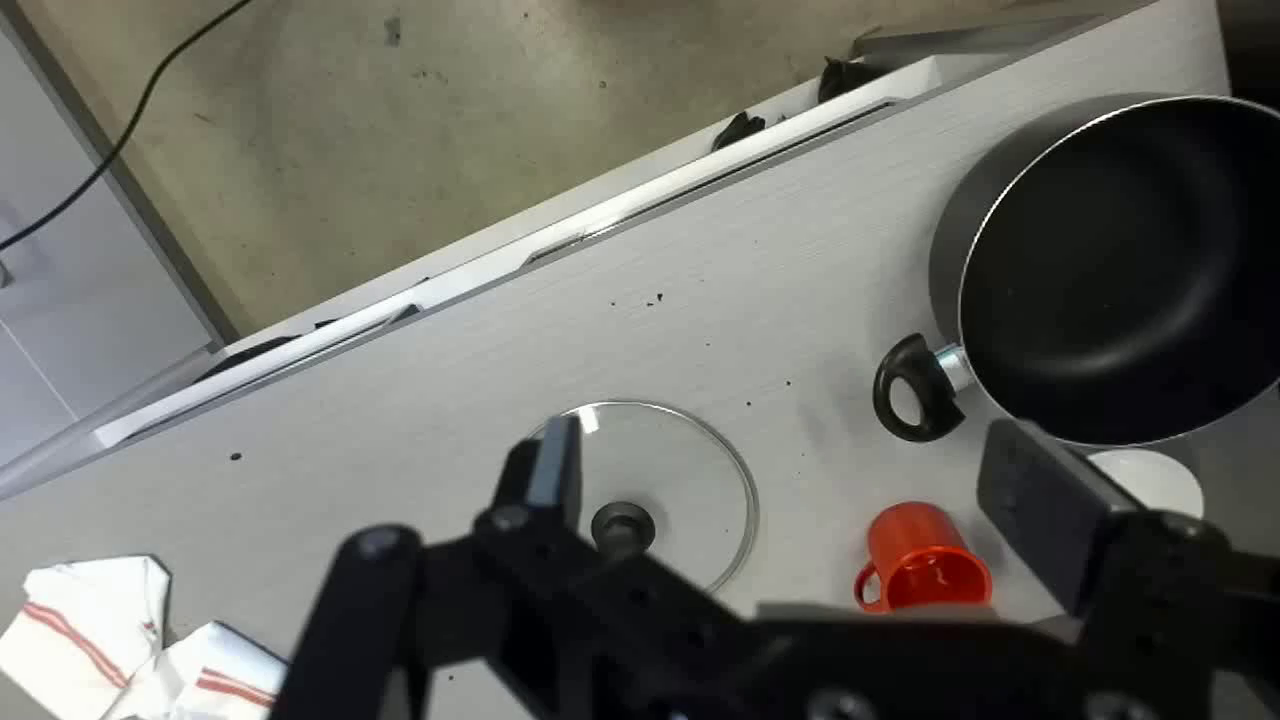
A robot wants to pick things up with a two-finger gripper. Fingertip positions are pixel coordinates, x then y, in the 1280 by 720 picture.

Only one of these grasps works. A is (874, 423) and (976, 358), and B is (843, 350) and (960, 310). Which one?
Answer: A

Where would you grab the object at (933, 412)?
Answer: [[869, 414], [974, 359]]

